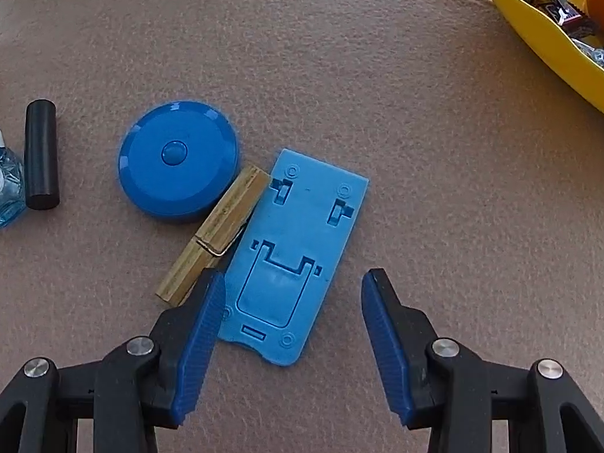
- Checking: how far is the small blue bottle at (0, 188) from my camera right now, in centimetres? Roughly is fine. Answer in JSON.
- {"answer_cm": 12}
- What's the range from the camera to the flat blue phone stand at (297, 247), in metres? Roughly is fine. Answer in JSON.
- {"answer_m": 0.13}
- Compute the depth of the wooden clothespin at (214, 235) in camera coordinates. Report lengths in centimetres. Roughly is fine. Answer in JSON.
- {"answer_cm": 12}
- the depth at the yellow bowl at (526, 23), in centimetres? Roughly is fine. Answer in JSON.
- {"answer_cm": 14}
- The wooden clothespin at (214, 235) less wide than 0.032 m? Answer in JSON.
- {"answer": true}
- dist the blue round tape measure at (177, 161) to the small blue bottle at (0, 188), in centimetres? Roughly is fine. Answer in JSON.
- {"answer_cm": 9}
